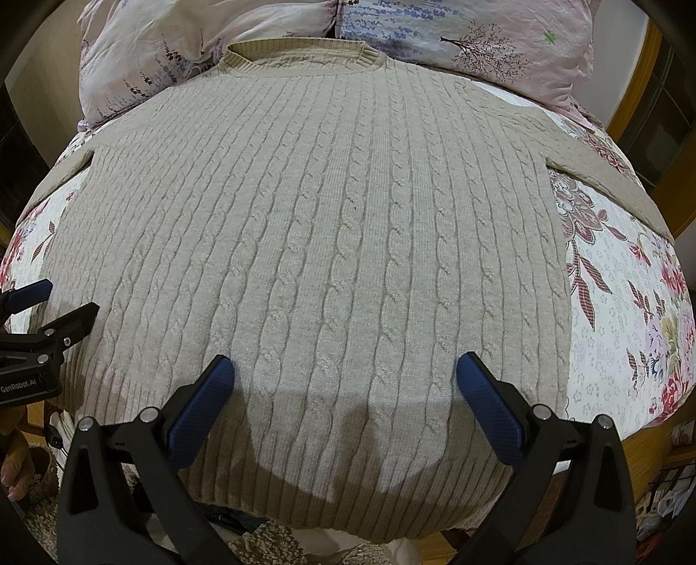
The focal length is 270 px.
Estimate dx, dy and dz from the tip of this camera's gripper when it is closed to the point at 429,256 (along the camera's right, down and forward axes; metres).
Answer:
(0.042, -0.052, 0.008)

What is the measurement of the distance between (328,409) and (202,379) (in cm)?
5.3

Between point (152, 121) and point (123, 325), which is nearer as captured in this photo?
point (123, 325)

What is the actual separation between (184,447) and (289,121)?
23.7 centimetres

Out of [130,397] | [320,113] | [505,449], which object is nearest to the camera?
[505,449]

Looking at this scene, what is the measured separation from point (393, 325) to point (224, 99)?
1.006ft

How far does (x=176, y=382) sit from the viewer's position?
0.347ft

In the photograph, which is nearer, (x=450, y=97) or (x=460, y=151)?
(x=460, y=151)

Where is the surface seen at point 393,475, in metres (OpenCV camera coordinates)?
(0.020, 0.082, 0.093)

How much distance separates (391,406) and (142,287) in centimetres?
15.1

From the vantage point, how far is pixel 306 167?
0.548 ft

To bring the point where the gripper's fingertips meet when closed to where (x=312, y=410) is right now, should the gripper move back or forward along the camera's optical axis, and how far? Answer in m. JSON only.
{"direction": "back", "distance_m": 0.024}

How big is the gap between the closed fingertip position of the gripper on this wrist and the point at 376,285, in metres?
0.039

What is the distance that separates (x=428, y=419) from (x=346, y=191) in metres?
0.133

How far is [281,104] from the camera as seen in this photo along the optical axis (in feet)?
0.712

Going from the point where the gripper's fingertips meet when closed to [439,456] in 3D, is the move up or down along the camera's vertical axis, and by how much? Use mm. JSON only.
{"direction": "down", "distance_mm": 39}

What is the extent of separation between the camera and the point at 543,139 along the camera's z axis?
0.712 feet

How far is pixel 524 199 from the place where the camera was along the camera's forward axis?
16.0cm

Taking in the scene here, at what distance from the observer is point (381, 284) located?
0.130 metres

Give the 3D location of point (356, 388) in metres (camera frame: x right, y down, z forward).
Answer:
(0.004, 0.044, 0.109)

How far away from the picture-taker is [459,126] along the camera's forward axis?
0.653 ft

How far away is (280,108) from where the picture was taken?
213mm

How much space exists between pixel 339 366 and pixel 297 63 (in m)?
0.384

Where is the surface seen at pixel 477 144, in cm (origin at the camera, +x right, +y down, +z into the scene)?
(11.2, -12.1, 18.8)

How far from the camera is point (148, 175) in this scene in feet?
0.569

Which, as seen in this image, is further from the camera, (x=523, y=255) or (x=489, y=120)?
(x=489, y=120)

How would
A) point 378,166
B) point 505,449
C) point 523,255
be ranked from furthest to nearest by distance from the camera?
point 378,166, point 523,255, point 505,449
